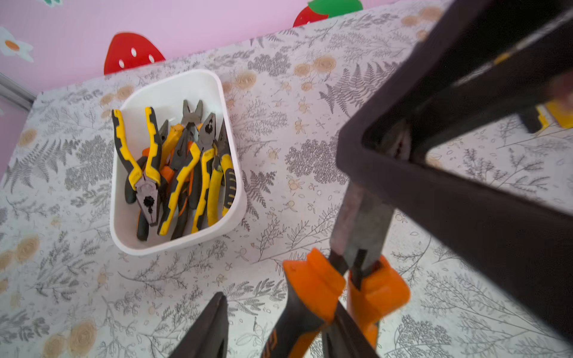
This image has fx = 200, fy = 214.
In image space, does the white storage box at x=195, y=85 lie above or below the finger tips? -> above
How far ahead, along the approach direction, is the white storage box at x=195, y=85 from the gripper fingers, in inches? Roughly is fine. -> 11in
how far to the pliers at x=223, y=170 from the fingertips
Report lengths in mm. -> 189mm
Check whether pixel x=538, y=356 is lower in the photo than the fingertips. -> yes
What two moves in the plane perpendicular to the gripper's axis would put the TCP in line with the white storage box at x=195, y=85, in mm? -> left: 130mm, then up: 78mm
